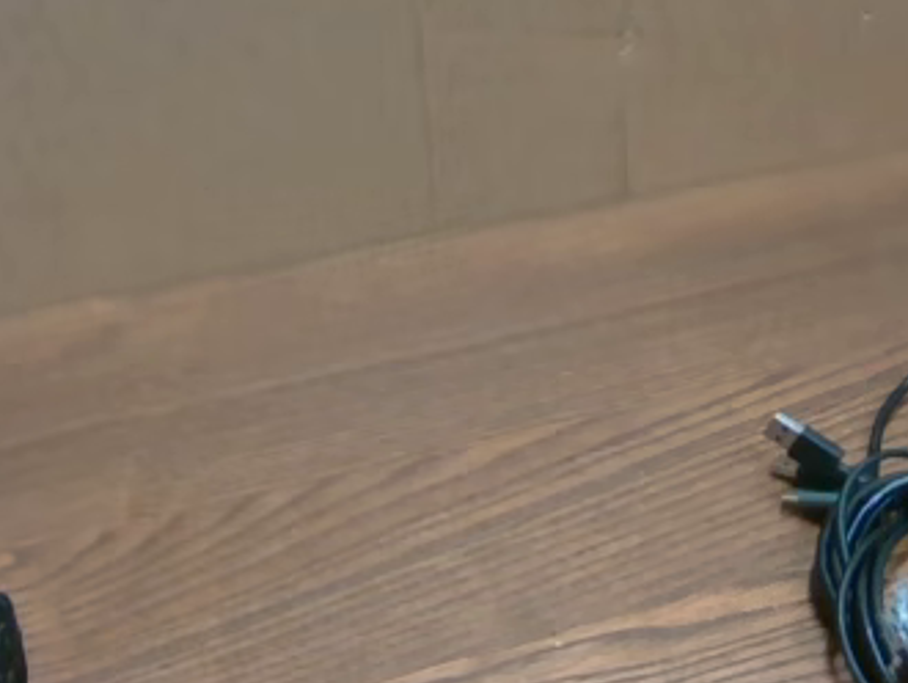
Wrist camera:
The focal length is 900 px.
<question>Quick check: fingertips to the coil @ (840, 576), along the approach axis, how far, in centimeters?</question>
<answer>16.7</answer>
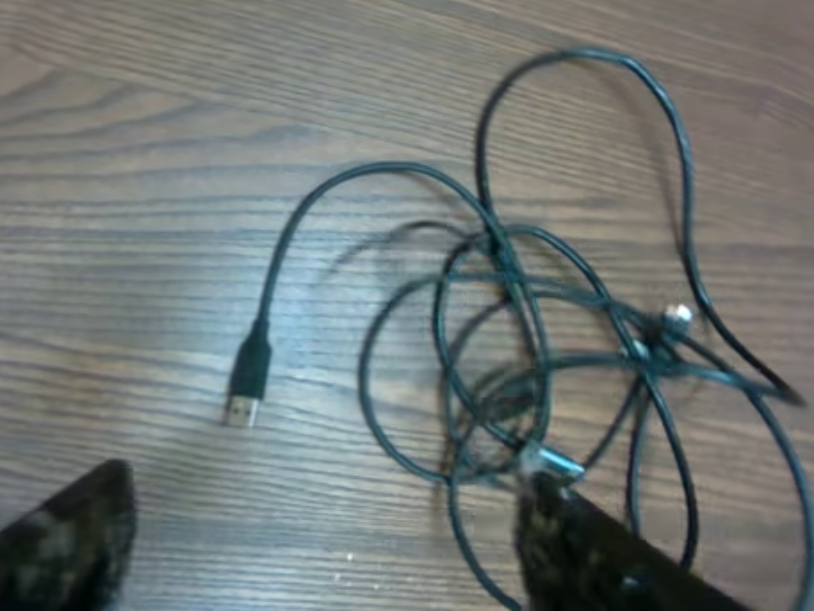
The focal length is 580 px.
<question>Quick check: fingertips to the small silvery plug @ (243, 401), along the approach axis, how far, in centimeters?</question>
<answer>14.7</answer>
